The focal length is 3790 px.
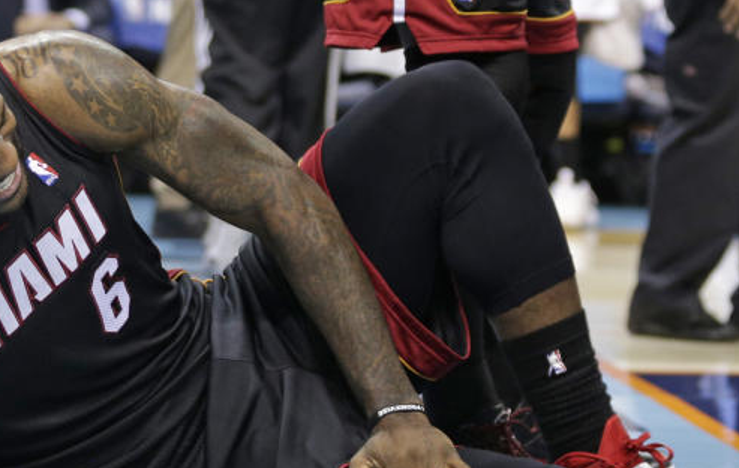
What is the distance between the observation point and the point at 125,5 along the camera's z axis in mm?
22182

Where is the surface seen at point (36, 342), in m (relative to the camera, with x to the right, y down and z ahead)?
(-0.47, 0.15, 5.39)

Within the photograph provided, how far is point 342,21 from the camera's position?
738 cm

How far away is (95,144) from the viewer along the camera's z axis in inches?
218

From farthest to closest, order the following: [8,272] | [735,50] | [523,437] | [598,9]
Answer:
[598,9]
[735,50]
[523,437]
[8,272]

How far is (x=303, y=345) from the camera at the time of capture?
598cm

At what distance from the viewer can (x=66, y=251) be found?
214 inches

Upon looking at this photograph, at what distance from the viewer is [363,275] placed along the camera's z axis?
19.1 feet

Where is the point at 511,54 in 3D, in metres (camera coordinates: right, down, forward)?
(0.27, -0.34, 7.20)

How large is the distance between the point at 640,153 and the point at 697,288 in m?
12.0

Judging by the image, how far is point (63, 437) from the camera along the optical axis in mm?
5539

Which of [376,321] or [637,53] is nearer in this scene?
[376,321]

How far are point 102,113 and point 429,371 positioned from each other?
0.87 metres

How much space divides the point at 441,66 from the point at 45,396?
3.10 feet

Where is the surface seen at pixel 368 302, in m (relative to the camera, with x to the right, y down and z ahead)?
(0.00, 0.10, 5.80)

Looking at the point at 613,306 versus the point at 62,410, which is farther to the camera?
the point at 613,306

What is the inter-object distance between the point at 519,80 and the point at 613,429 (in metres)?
1.35

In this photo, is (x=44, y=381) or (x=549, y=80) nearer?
(x=44, y=381)

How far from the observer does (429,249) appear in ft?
19.7

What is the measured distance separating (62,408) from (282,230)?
0.47 metres

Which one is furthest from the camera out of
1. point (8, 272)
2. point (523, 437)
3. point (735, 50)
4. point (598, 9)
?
point (598, 9)

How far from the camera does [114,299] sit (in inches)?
220

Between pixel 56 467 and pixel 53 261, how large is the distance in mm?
346
